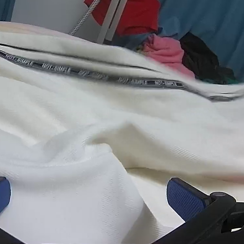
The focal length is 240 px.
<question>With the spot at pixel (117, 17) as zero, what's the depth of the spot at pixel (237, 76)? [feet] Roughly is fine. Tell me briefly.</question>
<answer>Estimated 2 ft.</answer>
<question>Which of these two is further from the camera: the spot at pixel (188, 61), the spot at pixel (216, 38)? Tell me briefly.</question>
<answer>The spot at pixel (216, 38), by depth.</answer>
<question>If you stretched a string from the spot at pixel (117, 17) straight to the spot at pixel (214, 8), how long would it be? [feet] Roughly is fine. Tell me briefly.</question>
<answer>Looks like 3 ft.</answer>
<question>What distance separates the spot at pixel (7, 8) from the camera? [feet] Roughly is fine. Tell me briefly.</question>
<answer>5 ft.</answer>
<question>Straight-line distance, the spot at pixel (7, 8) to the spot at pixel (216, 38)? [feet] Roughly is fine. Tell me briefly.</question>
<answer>Just about 5 ft.</answer>
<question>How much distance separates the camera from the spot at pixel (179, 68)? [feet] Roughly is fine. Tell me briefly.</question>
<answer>Estimated at 4 ft.</answer>
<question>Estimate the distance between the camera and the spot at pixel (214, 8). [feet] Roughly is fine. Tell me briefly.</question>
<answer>Approximately 5 ft.</answer>
